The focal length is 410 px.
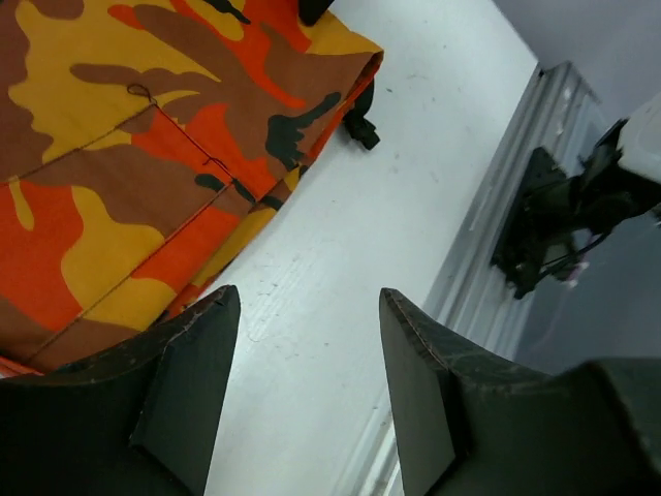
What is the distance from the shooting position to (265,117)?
29.8 centimetres

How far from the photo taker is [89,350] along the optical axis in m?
0.22

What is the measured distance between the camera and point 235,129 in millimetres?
285

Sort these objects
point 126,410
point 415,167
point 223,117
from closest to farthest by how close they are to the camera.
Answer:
point 126,410 < point 223,117 < point 415,167

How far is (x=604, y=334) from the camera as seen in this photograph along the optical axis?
0.55 metres

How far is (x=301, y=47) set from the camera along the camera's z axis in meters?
0.33

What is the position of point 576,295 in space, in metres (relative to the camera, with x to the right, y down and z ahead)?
(0.338, 0.057, 0.534)

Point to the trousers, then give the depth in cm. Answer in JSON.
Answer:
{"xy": [124, 155], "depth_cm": 25.1}

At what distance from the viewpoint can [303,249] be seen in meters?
0.34

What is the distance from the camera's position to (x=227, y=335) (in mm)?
134

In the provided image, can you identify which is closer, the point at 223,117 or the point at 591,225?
the point at 223,117

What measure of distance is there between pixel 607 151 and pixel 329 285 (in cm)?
30.3

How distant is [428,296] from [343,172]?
14.8 cm

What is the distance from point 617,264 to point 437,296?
38.0 cm

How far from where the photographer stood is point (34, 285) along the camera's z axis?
0.696ft

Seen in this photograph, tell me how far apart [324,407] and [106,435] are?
0.931ft

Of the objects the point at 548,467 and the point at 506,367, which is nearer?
the point at 548,467

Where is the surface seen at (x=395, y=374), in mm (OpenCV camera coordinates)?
(21, 35, 116)
